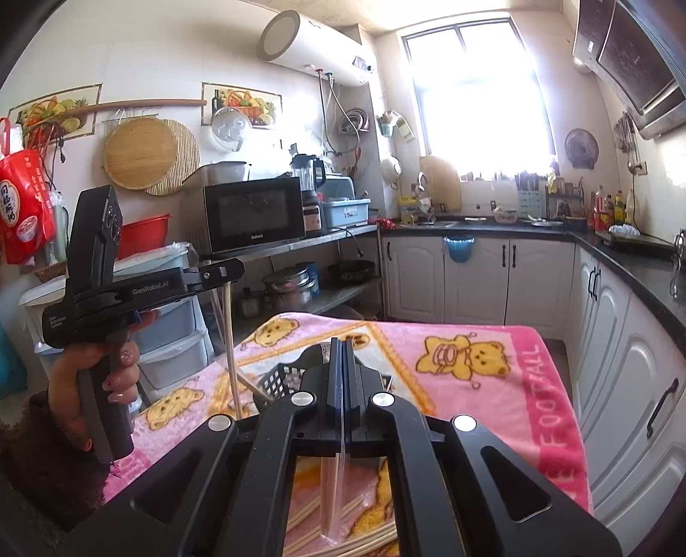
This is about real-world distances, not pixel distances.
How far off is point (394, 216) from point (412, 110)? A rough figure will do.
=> approx. 1.0 m
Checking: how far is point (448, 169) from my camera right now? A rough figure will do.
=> approx. 1.8 m
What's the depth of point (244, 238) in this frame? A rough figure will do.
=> approx. 0.9 m
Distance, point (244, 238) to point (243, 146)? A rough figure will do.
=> approx. 0.7 m
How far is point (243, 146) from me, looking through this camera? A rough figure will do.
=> approx. 1.3 m
